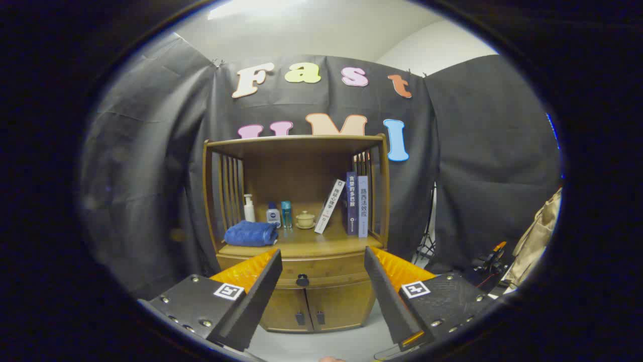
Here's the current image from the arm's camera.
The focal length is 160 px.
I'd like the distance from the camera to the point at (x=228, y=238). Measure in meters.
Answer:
0.449 m
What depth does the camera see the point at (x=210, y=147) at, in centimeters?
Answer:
39.7 cm
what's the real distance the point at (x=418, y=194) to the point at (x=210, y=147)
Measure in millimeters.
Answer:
1144 mm
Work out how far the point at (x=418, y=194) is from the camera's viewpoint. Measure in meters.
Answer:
0.979 m
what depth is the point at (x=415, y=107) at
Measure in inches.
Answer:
39.5 in
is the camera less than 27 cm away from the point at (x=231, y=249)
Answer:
no
